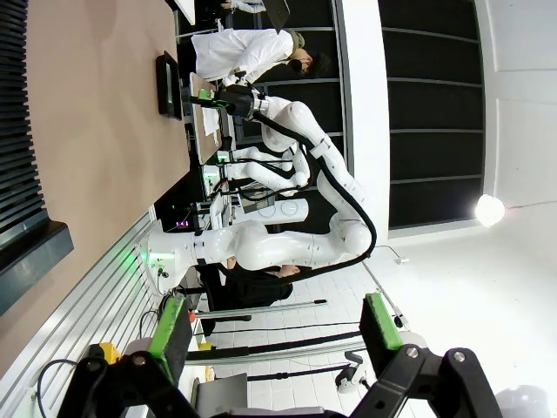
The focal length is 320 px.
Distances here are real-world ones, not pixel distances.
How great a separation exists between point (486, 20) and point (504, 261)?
4.198m

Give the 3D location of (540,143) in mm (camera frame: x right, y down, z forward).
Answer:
(3922, -1053, 3457)

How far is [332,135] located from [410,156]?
1409 millimetres

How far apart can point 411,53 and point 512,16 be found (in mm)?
2009

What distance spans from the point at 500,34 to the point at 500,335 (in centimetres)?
470.6

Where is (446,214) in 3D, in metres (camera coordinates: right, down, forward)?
(3.207, 0.018, 5.405)

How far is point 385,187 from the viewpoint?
4.875 m

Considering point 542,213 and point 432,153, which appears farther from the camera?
point 432,153

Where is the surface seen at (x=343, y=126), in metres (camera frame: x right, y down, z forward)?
(1.041, -1.383, 4.822)

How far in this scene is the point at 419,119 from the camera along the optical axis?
15.613 feet

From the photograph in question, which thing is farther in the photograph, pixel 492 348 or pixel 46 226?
pixel 492 348

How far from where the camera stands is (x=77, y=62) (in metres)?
0.355

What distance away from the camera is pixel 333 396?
2.549 metres

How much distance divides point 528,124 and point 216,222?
4.782 meters

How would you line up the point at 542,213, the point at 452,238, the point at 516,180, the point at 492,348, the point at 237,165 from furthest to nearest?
the point at 452,238 → the point at 516,180 → the point at 542,213 → the point at 492,348 → the point at 237,165

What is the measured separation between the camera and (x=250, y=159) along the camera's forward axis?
9.318ft

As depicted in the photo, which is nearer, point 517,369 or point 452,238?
point 517,369

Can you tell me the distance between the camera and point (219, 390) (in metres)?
1.013

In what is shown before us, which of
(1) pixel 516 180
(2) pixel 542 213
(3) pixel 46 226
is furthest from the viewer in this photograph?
(1) pixel 516 180

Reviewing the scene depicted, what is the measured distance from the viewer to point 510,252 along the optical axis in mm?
4188

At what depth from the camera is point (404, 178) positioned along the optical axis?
5.090m

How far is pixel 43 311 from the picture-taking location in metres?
0.261

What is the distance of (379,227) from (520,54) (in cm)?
386.5
